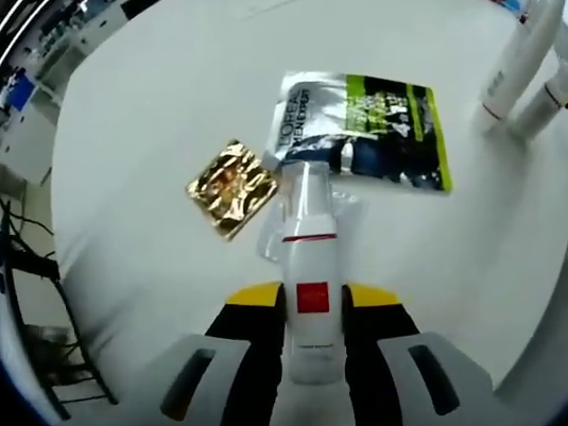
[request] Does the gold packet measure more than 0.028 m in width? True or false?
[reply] True
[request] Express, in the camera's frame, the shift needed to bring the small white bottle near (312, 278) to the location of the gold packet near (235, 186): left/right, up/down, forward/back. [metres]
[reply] left 0.059; up 0.043; forward 0.077
